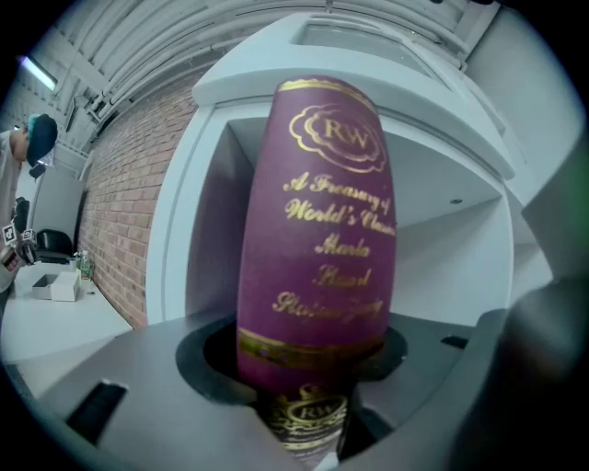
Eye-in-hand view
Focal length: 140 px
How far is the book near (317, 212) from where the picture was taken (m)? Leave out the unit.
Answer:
0.055
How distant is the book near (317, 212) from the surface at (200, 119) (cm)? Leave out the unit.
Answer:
9.4
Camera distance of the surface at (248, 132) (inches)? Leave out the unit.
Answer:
2.9
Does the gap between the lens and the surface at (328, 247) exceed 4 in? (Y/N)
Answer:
N
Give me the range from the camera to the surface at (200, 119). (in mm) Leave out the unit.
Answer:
62
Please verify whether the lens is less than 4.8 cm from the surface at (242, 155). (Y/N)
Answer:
N
